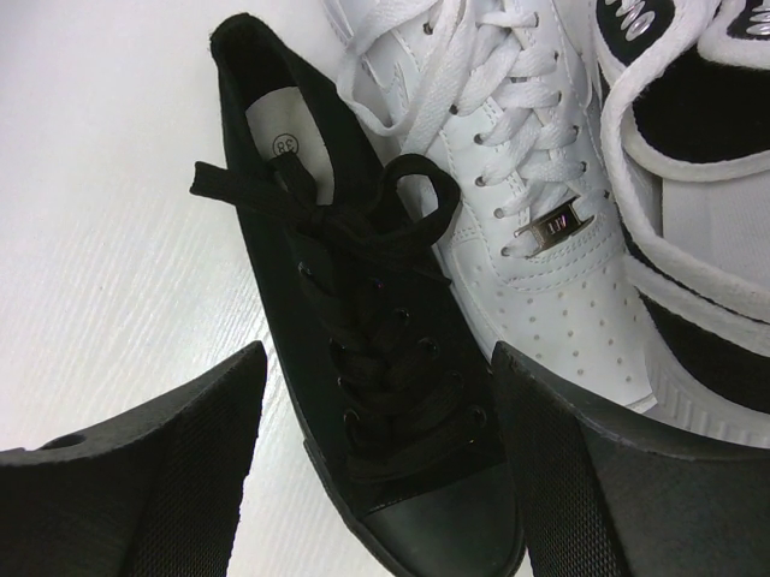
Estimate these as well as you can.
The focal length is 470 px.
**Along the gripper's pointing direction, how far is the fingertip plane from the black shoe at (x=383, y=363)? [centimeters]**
I'd say 1.5 centimeters.

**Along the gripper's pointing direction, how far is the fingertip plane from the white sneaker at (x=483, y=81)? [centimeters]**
I'd say 6.3 centimeters.

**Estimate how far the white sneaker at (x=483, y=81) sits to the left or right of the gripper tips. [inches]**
About 1.3 inches right.

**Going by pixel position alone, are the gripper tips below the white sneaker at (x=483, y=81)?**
Yes.

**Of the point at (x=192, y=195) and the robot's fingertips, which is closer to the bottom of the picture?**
The robot's fingertips are closer to the bottom edge than the point at (x=192, y=195).

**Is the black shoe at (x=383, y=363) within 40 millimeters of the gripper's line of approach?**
yes

